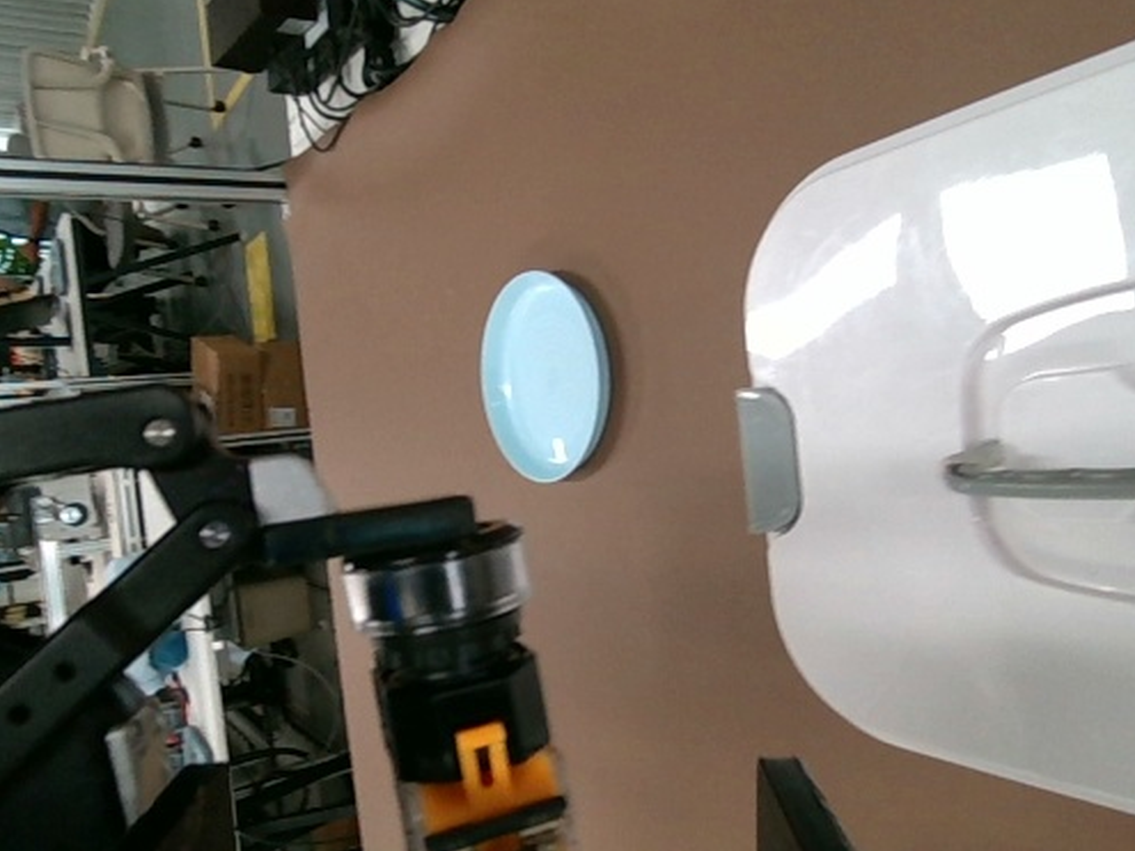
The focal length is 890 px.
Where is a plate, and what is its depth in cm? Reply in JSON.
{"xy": [544, 356], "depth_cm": 79.1}
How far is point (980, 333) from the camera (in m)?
0.311
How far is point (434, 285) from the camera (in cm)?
96.7
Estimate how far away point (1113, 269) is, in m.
0.273
